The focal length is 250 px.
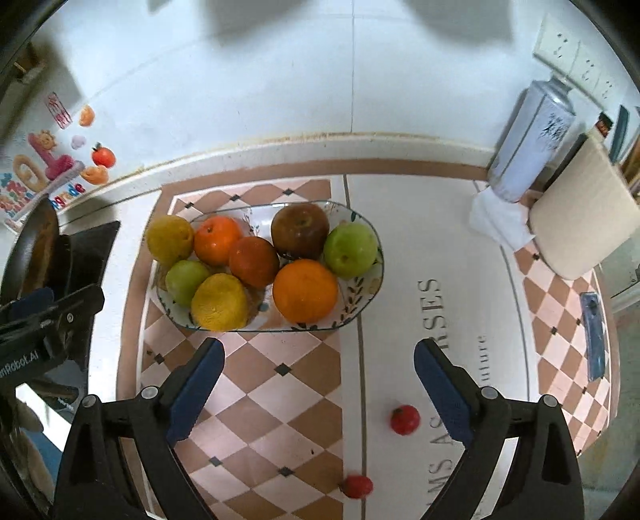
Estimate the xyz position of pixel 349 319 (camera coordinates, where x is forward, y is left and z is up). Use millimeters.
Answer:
(237, -31, -46)

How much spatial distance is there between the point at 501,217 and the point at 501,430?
368 mm

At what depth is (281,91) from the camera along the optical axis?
0.259m

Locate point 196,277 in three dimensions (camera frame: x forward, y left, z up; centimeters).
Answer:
(24.2, 13.1, -0.6)

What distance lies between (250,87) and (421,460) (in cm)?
49.4

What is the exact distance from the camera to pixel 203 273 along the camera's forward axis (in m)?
0.249

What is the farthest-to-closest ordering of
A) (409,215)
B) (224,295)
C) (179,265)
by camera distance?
(409,215) > (179,265) > (224,295)

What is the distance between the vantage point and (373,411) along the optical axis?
0.224 m

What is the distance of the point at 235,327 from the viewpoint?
0.227 m

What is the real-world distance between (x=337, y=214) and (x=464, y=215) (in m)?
0.195

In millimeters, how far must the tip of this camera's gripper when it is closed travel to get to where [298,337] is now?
139

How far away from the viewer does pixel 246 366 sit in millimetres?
251

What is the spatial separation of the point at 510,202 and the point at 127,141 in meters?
0.660

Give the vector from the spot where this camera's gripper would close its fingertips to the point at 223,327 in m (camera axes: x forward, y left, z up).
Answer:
(0.087, 0.090, -0.016)

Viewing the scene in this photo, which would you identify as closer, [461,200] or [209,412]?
[209,412]

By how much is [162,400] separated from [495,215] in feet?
1.381

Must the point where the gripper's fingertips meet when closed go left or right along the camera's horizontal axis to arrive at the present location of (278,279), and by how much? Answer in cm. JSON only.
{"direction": "left", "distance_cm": 4.0}

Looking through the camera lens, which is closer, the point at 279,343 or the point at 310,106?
the point at 279,343

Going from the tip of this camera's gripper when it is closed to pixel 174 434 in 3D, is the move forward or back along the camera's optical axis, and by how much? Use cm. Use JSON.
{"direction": "back", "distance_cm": 7.2}

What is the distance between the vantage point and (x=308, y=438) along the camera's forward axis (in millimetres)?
216

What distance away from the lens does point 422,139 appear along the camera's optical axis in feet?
1.072

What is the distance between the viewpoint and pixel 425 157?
1.163ft

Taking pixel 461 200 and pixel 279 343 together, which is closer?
pixel 279 343

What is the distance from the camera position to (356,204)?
0.330m

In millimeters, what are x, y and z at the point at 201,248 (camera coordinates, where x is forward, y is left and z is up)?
(258, 133, 26)

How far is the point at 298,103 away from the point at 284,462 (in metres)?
0.441

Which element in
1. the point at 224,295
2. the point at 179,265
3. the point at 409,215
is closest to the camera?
the point at 224,295
